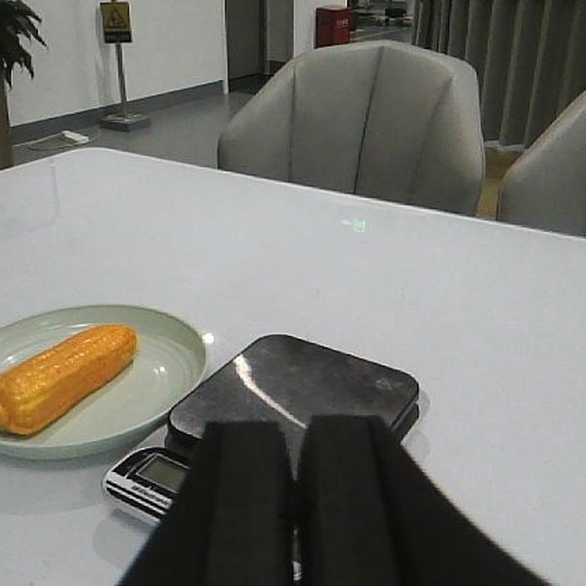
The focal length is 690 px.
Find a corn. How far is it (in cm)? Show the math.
Location: (37, 391)
Edges: (46, 350), (79, 400)
Size in the image = sqrt((79 - 46)^2 + (400 - 350)^2) = 60 px
True size ≈ 4.5 cm
Depth = focal length * true size / size in the image = 690 * 4.5 / 60 = 51.8 cm
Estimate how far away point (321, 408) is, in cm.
46.4
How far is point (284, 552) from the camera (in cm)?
8.1
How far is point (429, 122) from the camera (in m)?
1.16
